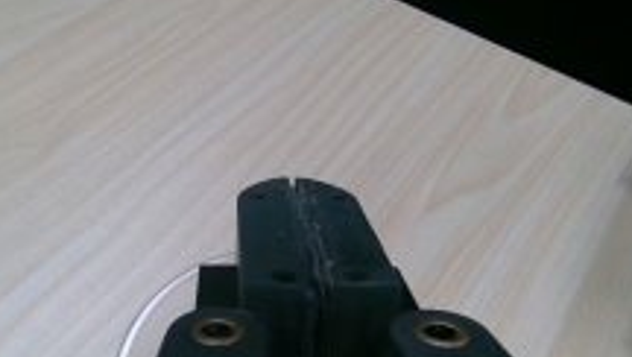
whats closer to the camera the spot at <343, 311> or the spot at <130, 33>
the spot at <343, 311>

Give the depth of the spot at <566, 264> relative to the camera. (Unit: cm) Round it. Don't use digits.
twenty-nine centimetres

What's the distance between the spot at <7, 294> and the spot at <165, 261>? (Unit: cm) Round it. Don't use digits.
six centimetres

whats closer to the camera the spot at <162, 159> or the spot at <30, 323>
the spot at <30, 323>

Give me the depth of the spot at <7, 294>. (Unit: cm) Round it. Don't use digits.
twenty-three centimetres

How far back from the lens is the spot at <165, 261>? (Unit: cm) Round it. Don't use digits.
twenty-five centimetres

